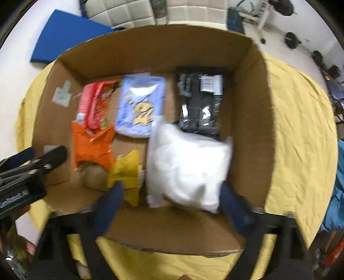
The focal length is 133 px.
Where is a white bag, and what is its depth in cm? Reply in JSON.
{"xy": [186, 163], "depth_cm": 14.5}
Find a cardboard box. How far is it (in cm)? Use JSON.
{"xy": [150, 49], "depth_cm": 15.9}
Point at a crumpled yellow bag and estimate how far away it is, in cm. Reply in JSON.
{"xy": [127, 174], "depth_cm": 16.2}
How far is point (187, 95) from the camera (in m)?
0.18
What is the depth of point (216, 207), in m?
0.15
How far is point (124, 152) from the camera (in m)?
0.22
